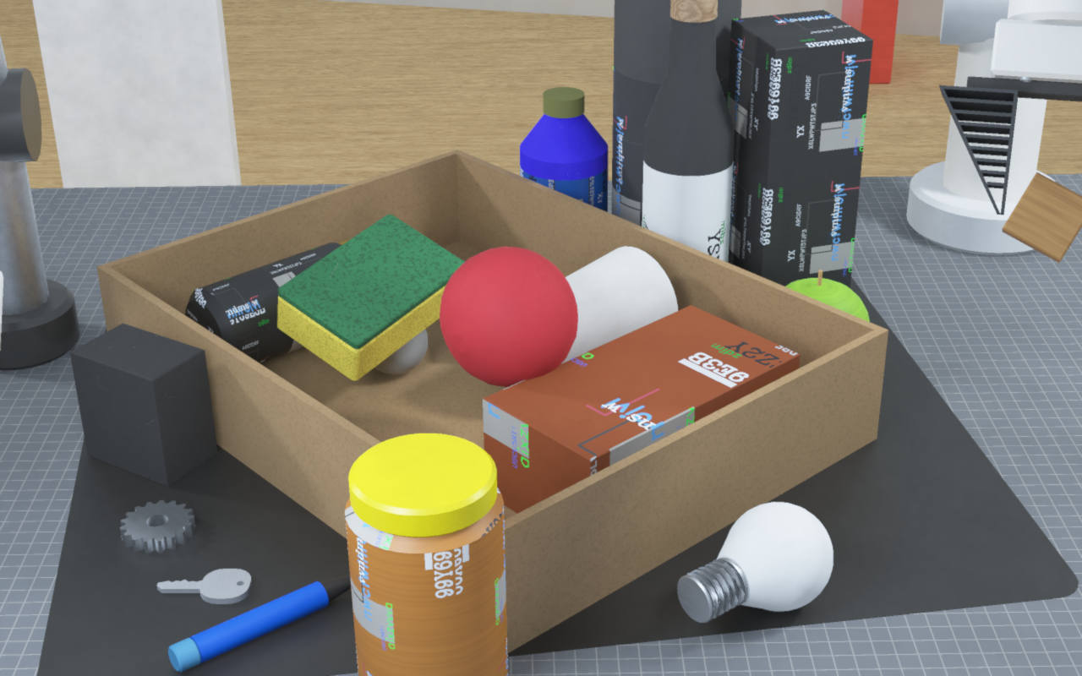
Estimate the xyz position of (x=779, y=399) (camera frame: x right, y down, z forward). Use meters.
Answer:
(0.132, 0.034, 0.869)

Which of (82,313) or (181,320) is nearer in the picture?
(181,320)

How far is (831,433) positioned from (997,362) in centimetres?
18.3

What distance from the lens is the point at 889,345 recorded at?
1063mm

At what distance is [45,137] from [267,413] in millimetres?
2952

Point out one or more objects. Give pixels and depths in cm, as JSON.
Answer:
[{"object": "jar", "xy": [427, 558], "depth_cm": 68.2}, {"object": "bottle", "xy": [690, 139], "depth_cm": 101.8}]

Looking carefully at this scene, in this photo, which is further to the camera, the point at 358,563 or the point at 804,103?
the point at 804,103

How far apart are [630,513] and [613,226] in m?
0.307

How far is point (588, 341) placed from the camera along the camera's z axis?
3.202ft

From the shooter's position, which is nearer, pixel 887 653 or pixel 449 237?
pixel 887 653

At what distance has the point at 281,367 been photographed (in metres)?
1.037

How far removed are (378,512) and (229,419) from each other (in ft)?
0.919

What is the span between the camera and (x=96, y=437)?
93.5cm

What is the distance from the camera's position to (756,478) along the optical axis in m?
0.882

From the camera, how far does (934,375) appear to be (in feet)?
3.366

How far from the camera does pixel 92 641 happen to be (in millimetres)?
793

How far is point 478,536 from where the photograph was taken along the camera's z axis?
0.690m

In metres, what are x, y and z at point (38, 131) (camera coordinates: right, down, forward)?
(-0.326, -0.134, 1.018)
